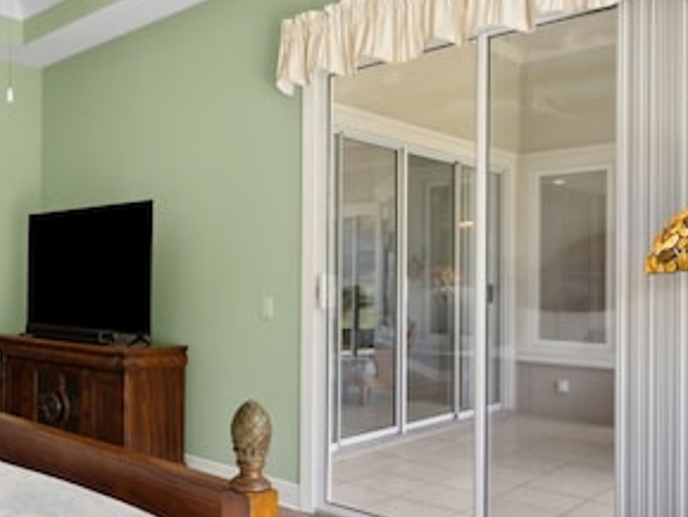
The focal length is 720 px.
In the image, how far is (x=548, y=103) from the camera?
3.39m

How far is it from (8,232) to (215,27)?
2.31 metres

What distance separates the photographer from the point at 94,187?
198 inches

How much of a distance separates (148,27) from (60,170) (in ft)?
4.36

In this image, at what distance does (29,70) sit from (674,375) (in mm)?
4895

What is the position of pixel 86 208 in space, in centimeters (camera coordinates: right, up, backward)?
(-176, 34, -471)

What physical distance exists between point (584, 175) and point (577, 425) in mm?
1078

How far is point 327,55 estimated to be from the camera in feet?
12.2

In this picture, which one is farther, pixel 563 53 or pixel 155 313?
pixel 155 313

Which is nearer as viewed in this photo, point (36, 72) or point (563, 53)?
point (563, 53)

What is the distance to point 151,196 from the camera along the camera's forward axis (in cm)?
469

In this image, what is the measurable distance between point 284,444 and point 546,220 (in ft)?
5.87

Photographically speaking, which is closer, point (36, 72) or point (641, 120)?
point (641, 120)

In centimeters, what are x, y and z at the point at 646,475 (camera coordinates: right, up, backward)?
(108, -80, -281)

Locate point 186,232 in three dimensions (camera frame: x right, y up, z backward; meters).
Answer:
(-1.00, 0.16, -4.47)

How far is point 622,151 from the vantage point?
2.97 m

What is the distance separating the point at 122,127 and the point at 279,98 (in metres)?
1.41

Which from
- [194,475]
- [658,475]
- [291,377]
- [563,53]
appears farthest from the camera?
[291,377]

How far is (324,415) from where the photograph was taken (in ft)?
12.7

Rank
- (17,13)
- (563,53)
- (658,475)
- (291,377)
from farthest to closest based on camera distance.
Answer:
(17,13)
(291,377)
(563,53)
(658,475)

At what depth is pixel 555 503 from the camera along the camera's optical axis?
347 centimetres

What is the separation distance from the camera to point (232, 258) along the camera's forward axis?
424 cm

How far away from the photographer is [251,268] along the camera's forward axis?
4.16m
